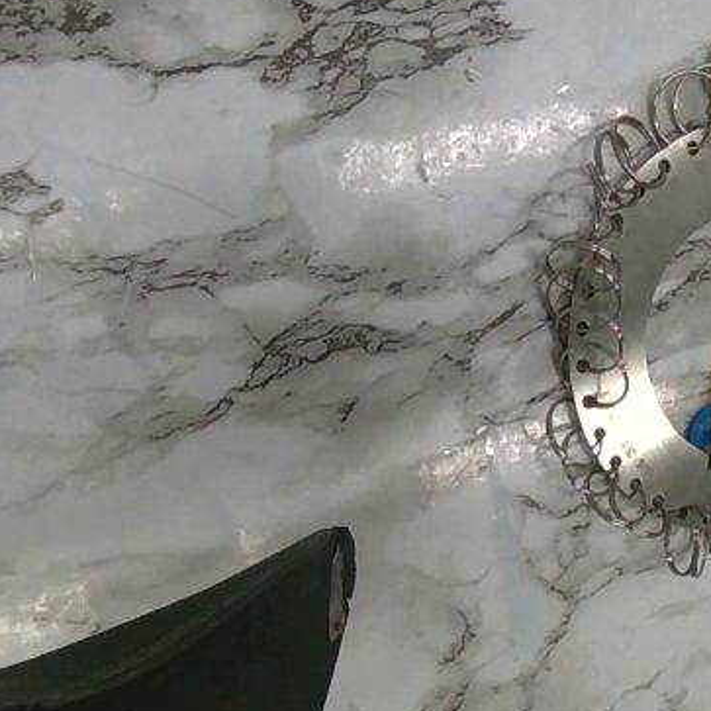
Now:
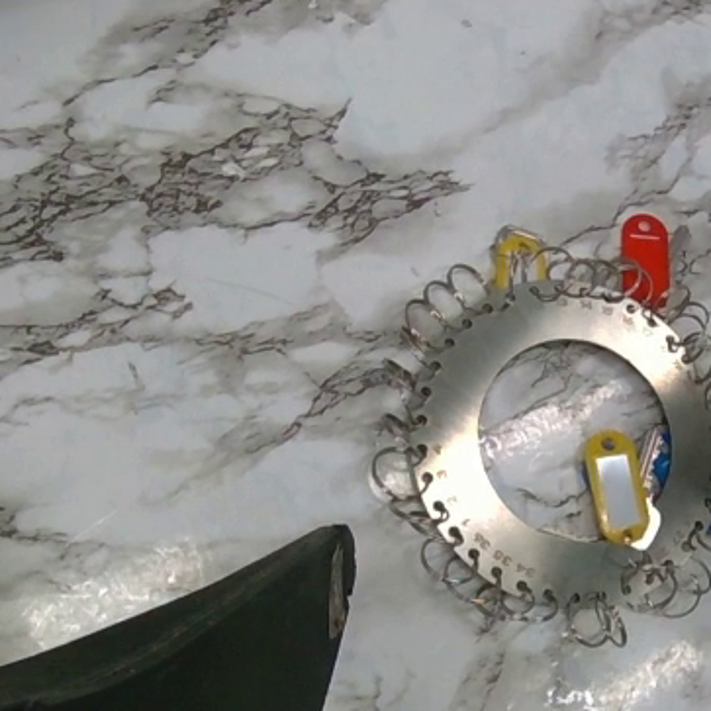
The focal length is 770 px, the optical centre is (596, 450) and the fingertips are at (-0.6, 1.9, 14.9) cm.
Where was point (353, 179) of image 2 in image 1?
out of view
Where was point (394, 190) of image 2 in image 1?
[407, 28]
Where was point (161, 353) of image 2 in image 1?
[13, 282]
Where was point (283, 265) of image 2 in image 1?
[215, 145]
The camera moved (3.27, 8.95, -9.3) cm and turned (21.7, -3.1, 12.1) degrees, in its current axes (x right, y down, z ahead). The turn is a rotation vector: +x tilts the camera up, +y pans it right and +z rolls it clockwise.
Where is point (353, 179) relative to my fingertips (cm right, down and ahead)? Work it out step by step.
In image 1: out of view, so can't triangulate
Depth ≈ 30.9 cm
Right of the camera = (x - centre x) · depth / focal length = (353 - 596) · 30.9 / 770 = -9.8 cm
Down from the camera = (y - centre y) · depth / focal length = (179 - 450) · 30.9 / 770 = -10.9 cm
From the fingertips = (right, down, depth) - fingertips = (-9.8, -10.9, 30.9) - (-0.6, 1.9, 14.9) = (-9.2, -12.8, 16.0) cm
Would the fingertips close on that exact spot? no
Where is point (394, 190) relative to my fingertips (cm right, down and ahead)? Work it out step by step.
In image 1: (407, 28)
Lens distortion: small
Corrected for the turn = (407, 28) rotated by (-21.7, 3.1, -12.1) degrees = (423, 393)
Shift in y = 393 - 190 = 203 px
Pixels from centre = 393 - 450 = -57 px
Depth = (focal length · move down - pixels from centre · move ahead) / shift = (770 · 8.95 - (-57) · (-9.3)) / 203 = (6891.5 - 530.1) / 203 = 6361.4 / 203 = 31.3 cm
Right of the camera = (x - centre x) · depth / focal length = (394 - 596) · 31.3 / 770 = -8.2 cm
Down from the camera = (y - centre y) · depth / focal length = (190 - 450) · 31.3 / 770 = -10.6 cm
From the fingertips = (right, down, depth) - fingertips = (-8.2, -10.6, 31.3) - (-0.6, 1.9, 14.9) = (-7.6, -12.5, 16.4) cm
Would the fingertips close on that exact spot? no
